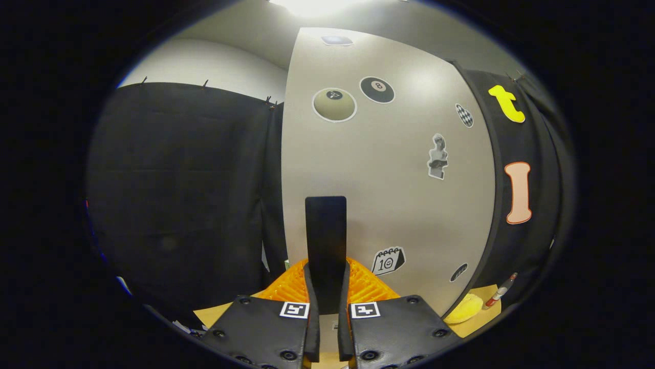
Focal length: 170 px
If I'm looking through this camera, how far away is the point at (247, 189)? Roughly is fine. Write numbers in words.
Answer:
ninety-one centimetres
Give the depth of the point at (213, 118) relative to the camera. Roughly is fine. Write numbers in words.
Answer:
sixty-eight centimetres
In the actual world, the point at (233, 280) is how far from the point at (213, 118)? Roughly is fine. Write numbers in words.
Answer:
one hundred eight centimetres
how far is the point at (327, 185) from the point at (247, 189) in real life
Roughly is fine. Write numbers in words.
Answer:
ninety-one centimetres
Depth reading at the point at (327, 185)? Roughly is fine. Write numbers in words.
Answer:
fifteen centimetres
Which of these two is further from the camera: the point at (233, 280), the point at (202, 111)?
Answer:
the point at (233, 280)
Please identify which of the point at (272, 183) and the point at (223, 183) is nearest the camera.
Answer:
the point at (223, 183)
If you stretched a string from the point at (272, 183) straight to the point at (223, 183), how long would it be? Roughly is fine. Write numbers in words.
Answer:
thirty centimetres
